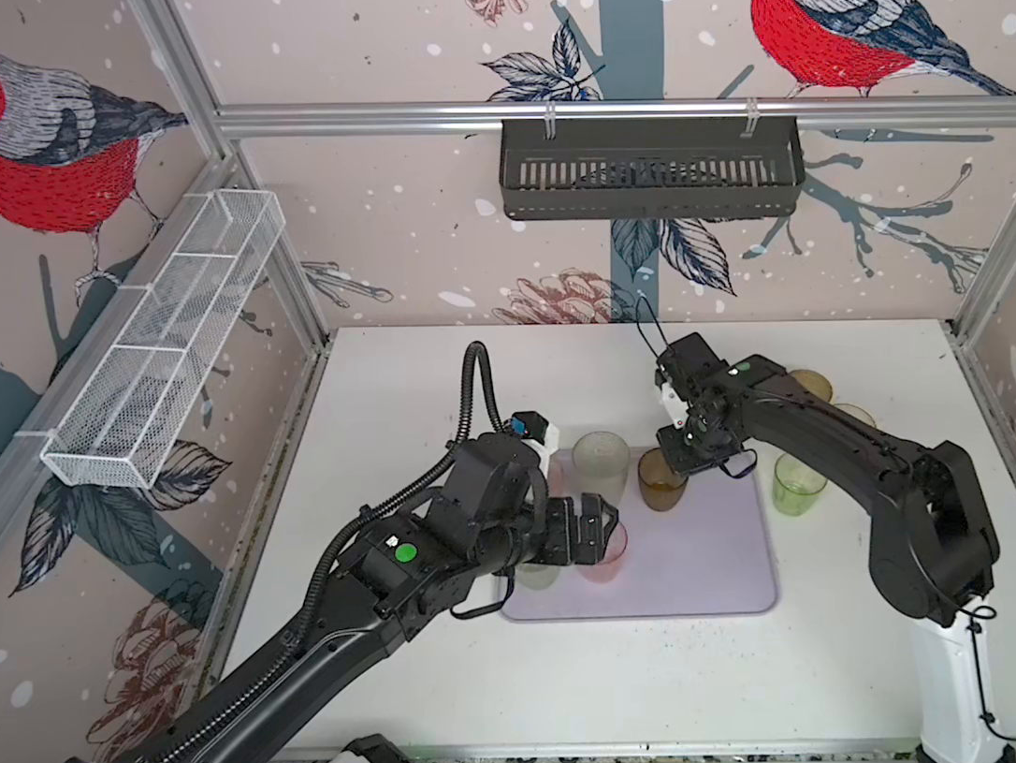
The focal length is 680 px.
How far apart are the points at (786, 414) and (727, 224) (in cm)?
55.6
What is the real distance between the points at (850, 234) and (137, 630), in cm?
115.8
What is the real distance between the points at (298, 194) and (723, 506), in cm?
80.8
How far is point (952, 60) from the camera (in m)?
0.92
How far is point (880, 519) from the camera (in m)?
0.55
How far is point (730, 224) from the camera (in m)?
1.12
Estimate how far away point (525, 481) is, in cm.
56.0
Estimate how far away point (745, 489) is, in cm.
100.8
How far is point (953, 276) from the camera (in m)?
1.19
